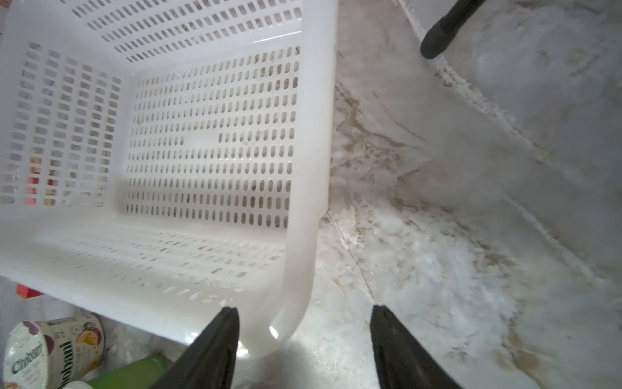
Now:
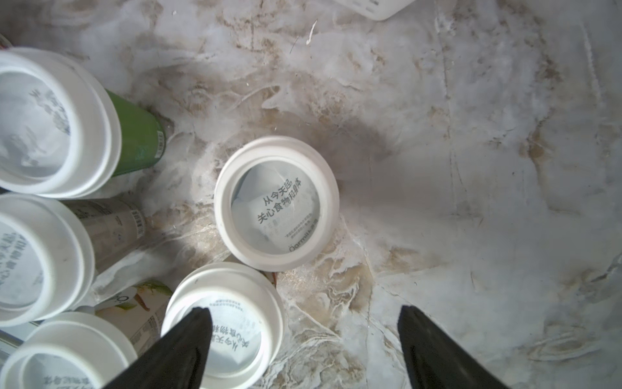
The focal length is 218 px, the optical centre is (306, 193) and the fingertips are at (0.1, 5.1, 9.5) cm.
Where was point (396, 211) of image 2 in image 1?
out of view
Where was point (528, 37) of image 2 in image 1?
[444, 228]
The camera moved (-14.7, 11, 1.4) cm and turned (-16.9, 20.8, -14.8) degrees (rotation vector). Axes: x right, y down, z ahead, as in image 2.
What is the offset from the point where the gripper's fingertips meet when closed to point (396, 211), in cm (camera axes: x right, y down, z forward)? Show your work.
In image 1: out of view, so can't triangulate
Depth by eye ≈ 19.6 cm
Right of the camera = (x − centre x) × depth / focal length = (396 − 306) × 19.6 / 218 = 8.1 cm
Down from the camera = (y − centre y) × depth / focal length = (211 − 193) × 19.6 / 218 = 1.6 cm
From the fingertips = (right, down, depth) − fingertips = (8.1, 1.6, 19.6) − (0.1, 5.1, 9.5) = (8.0, -3.5, 10.1) cm
Between the fingers? no
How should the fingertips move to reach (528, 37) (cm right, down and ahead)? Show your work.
In image 1: (444, 228)
Lens distortion: small
Without the rotation = (444, 228) rotated by (16.9, -20.8, 14.8) degrees = (346, 183)
Disparity in x = 346 − 528 = -182 px
Pixels from centre = 346 − 306 = 40 px
Depth = (focal length × move right − pixels from centre × move ahead) / disparity = (218 × (-14.7) − 40 × 1.4) / (-182) = (-3204.6 − 56) / (-182) = -3260.6 / (-182) = 17.9 cm
Right of the camera ≈ 18.3 cm
Down from the camera ≈ -12.0 cm
From the fingertips = (right, down, depth) − fingertips = (18.3, -12.0, 17.9) − (0.1, 5.1, 9.5) = (18.2, -17.1, 8.4) cm
Between the fingers? no
